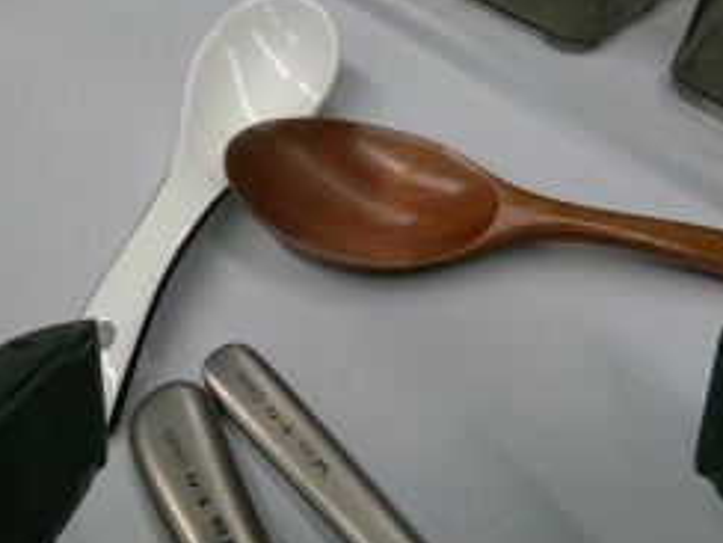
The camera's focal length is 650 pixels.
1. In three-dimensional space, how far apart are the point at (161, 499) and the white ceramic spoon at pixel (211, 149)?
8.9 cm
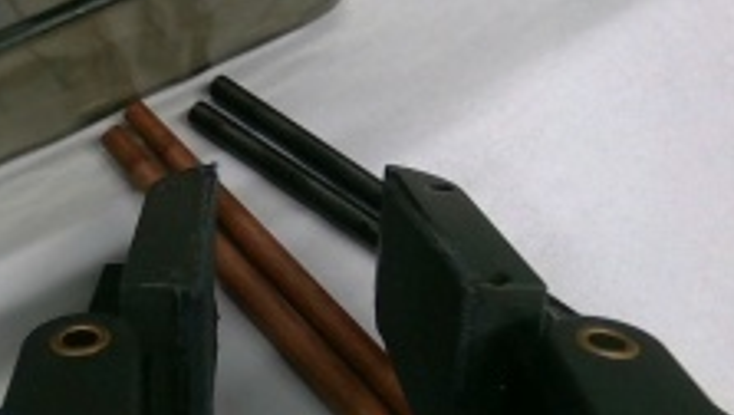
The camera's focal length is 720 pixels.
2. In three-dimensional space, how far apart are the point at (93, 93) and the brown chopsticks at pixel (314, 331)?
5.3 cm
